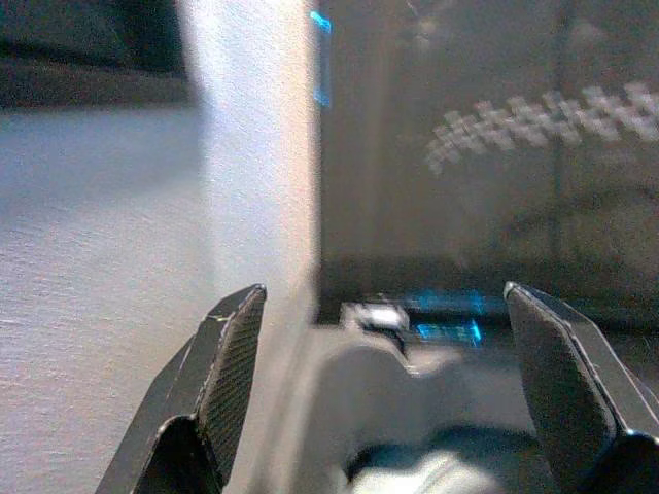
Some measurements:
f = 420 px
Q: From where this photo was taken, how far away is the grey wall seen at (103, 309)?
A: approximately 0.316 meters
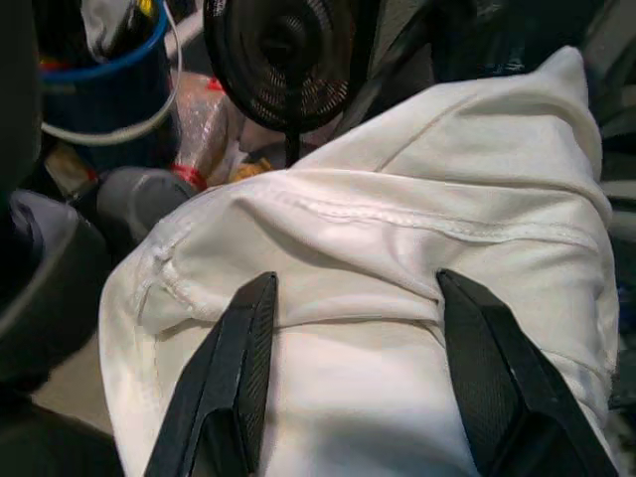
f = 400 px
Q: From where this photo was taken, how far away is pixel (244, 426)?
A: approximately 0.076 meters
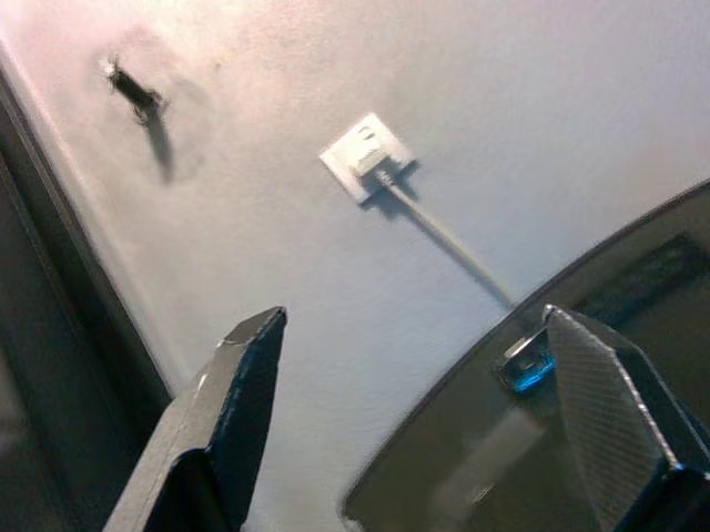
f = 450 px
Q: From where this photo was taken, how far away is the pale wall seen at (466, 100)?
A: approximately 0.469 meters
